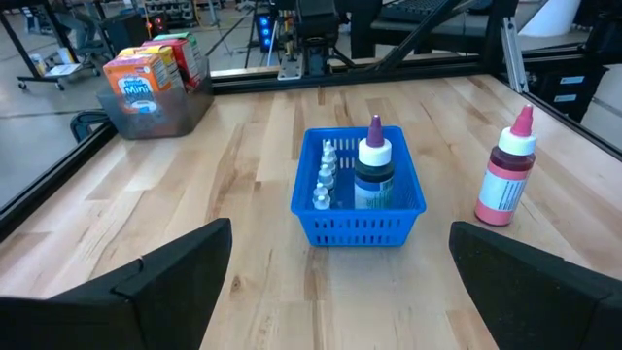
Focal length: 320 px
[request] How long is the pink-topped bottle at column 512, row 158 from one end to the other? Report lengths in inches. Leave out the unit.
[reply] 5
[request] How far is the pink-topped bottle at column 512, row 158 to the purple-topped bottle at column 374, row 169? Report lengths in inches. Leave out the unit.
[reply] 5
